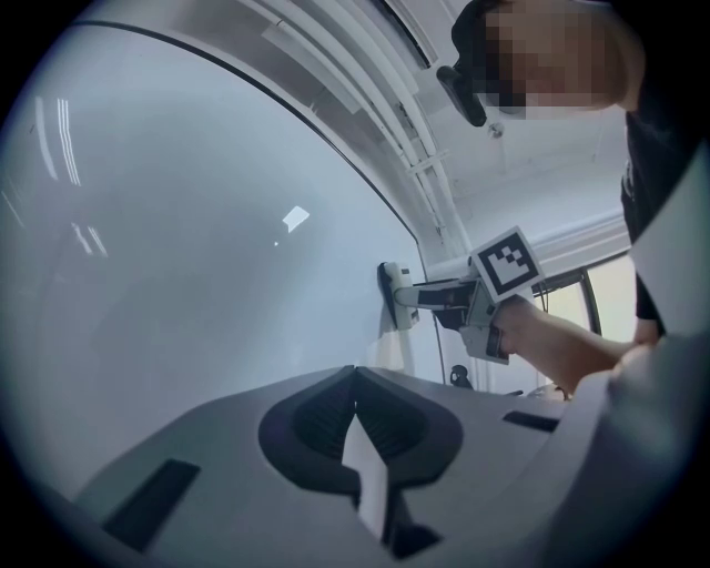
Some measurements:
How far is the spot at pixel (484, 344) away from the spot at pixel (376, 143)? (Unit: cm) Somewhere around 204.9 centimetres.
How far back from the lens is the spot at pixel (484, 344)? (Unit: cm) Roughly 17.3 centimetres from the viewpoint.
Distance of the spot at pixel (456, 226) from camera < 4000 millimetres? yes
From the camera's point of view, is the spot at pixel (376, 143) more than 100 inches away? no
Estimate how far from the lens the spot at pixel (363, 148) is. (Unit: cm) Approximately 127.5 centimetres.
